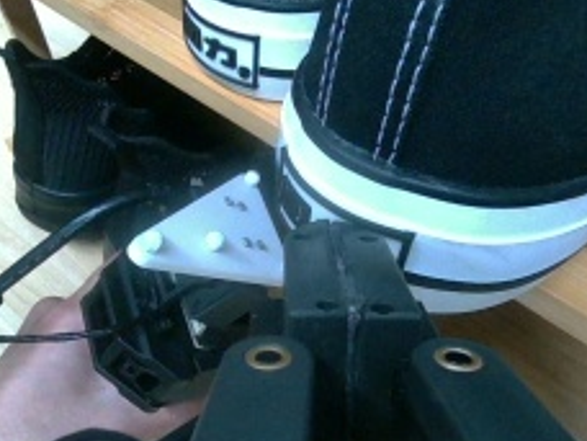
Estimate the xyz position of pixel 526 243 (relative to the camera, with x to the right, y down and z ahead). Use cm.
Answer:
(5.2, 0.5, 12.8)

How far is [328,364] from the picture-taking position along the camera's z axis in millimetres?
81

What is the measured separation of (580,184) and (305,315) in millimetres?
78

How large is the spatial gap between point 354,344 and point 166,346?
0.506 feet

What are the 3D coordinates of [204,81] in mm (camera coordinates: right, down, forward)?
(-30, -46, 187)

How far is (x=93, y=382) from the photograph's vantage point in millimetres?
242

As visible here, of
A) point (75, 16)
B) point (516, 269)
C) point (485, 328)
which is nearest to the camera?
point (516, 269)

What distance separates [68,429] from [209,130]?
0.16 metres

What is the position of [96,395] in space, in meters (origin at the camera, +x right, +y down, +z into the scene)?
(-0.087, 0.078, 0.241)

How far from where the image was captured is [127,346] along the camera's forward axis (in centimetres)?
21.4

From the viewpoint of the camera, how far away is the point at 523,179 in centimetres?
12.2

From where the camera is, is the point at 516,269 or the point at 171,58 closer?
the point at 516,269

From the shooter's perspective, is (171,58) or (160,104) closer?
(171,58)

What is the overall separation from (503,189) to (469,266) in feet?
0.07

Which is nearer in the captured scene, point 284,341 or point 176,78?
point 284,341

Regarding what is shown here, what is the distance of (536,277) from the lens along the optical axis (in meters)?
0.14

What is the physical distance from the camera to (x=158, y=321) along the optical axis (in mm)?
220

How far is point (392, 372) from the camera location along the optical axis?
0.264 ft

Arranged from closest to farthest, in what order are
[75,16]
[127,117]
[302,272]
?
[302,272] → [75,16] → [127,117]

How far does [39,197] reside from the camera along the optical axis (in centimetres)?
33.8

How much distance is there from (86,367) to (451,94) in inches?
7.77

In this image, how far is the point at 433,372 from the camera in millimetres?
70

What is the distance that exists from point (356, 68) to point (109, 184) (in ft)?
0.82
